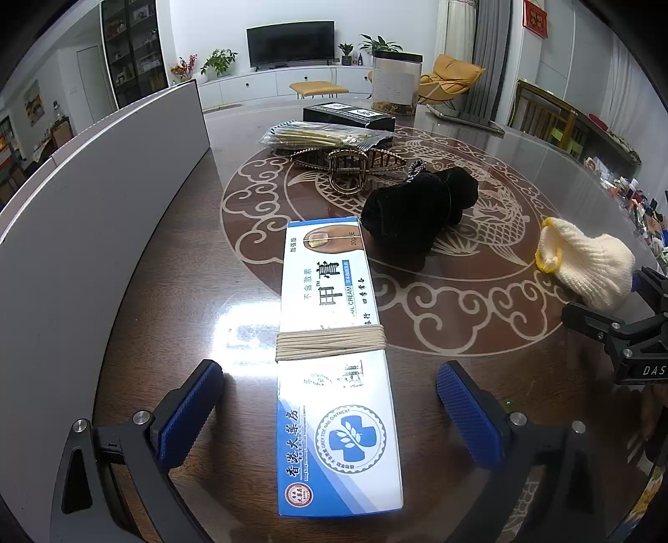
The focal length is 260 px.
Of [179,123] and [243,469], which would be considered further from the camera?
[179,123]

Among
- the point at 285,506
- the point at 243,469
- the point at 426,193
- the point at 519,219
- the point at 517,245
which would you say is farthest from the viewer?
the point at 519,219

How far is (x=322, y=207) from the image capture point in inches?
7.44

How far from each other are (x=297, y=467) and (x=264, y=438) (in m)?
0.035

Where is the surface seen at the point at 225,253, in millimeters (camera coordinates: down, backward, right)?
(-24, -163, -69)

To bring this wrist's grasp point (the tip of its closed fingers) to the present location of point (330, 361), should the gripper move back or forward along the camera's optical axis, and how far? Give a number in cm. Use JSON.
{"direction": "back", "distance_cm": 3.7}

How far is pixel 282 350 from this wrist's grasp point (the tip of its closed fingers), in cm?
4.0

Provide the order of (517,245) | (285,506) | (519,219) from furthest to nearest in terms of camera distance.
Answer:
(519,219), (517,245), (285,506)

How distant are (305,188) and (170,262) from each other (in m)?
0.124

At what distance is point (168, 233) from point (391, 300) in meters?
0.180

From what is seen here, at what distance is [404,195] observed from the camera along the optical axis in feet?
0.409

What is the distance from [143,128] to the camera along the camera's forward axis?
5.42 inches

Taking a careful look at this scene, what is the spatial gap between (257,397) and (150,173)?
19.7 centimetres

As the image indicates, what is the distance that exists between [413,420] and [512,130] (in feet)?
2.218

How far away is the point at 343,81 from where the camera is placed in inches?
77.86

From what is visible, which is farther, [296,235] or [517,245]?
[517,245]

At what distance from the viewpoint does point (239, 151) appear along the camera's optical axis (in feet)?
0.870

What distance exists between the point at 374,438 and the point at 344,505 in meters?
0.026

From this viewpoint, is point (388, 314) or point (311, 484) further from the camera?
point (388, 314)

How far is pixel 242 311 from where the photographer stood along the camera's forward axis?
0.137 meters

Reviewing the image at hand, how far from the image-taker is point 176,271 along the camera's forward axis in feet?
0.509

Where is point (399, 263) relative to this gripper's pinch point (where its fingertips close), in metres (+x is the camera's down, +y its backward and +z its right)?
(-0.051, -0.025, 0.045)

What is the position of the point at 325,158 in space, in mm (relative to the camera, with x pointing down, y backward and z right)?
(-119, -213, -2)

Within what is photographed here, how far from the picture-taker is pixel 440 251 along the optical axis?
0.162m

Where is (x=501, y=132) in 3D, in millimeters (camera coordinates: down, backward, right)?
(-322, -362, 355)

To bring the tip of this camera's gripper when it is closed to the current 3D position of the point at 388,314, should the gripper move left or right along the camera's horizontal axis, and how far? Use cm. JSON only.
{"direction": "right", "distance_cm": 3.3}

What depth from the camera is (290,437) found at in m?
0.077
